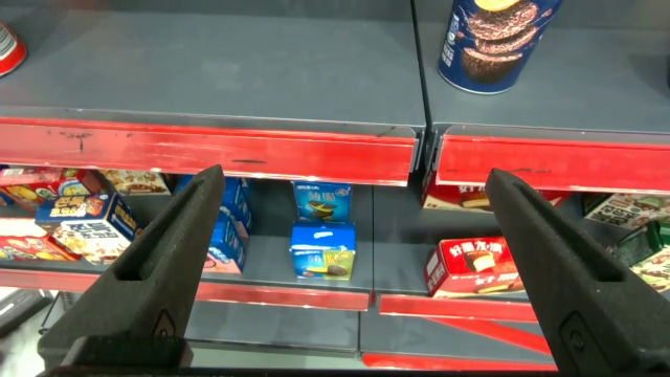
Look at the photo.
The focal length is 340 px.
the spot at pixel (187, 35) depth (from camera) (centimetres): 32.5
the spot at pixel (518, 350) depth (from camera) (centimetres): 85.9
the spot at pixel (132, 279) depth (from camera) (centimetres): 7.9
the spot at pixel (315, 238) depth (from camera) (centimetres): 51.8
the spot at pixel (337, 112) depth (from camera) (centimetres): 27.8
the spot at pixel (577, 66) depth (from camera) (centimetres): 31.1
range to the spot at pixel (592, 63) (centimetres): 31.2
